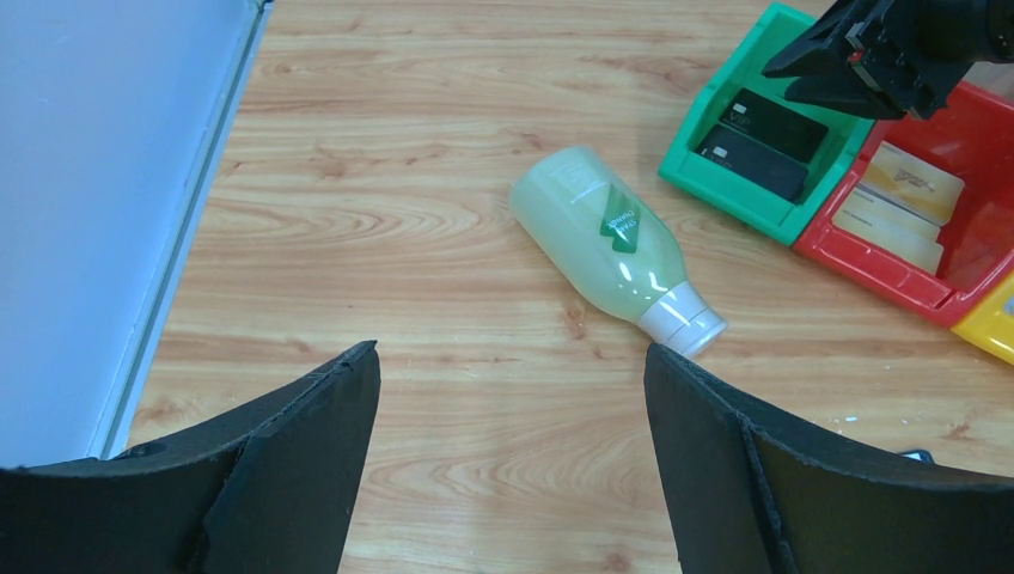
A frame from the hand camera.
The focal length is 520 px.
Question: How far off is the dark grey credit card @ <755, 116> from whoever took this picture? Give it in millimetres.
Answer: 482 millimetres.

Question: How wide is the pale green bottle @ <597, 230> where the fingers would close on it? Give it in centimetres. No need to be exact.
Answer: 8 centimetres.

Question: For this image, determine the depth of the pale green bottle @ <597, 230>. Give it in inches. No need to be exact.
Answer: 14 inches.

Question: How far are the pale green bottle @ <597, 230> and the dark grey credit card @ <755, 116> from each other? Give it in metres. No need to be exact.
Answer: 0.24 metres.

